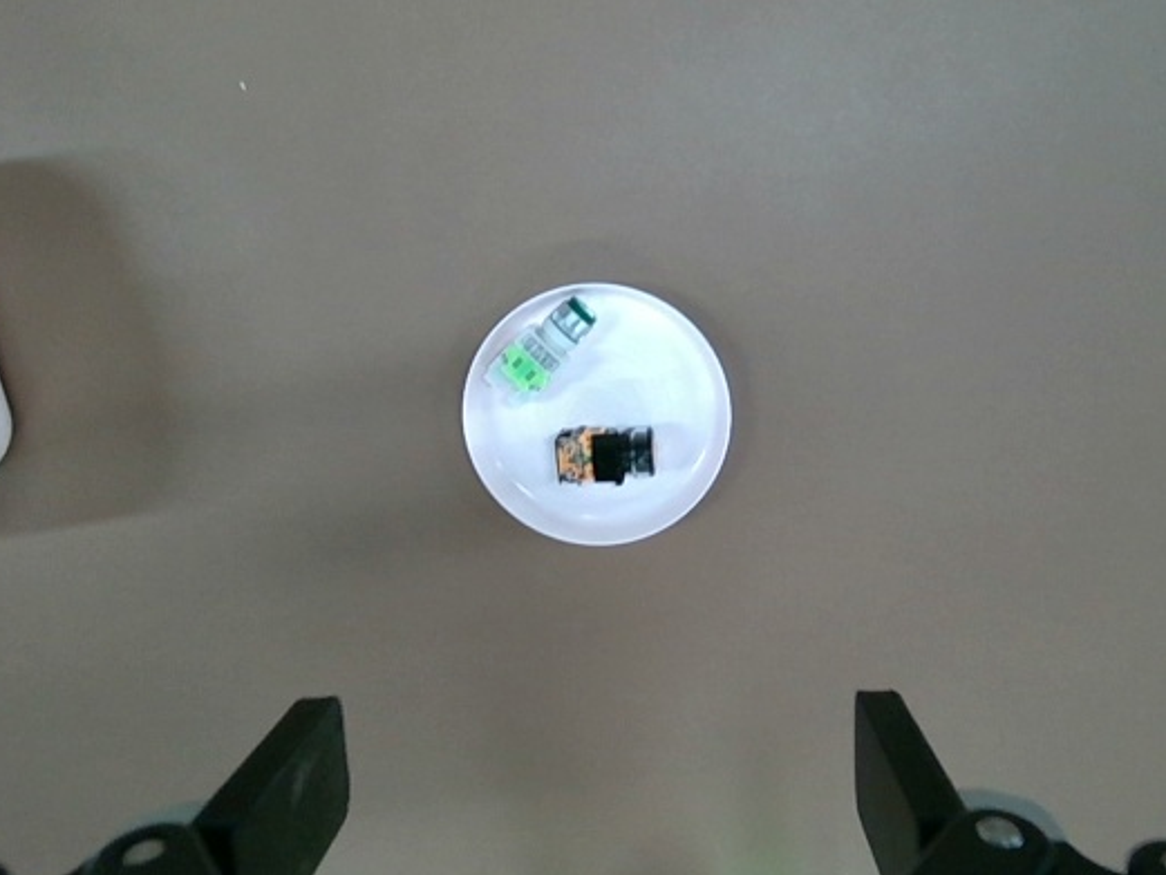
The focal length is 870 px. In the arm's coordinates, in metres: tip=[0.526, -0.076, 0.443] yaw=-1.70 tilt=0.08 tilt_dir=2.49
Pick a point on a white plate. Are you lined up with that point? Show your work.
White plate: pixel (643, 368)
Spot straight below the gripper: (660, 361)
Gap right in the image: about -0.012 m
Gap up in the image: about -0.005 m
Image right, in the arm's axes = (cos(yaw), sin(yaw)) = (cos(-1.70), sin(-1.70)) = (-0.129, -0.992)
Image up, in the arm's axes = (-sin(yaw), cos(yaw)) = (0.992, -0.129)
Move = gap right * image right + gap up * image up = -0.012 * (-0.129, -0.992) + (-0.005) * (0.992, -0.129) = (-0.003, 0.013) m
New position = tip + move = (0.526, -0.076) + (-0.003, 0.013) = (0.523, -0.063) m
Length of the move = sqrt((-0.003)^2 + 0.013^2) = 0.013 m
Lined up (within 0.02 m)? 0.013 < 0.02, so yes
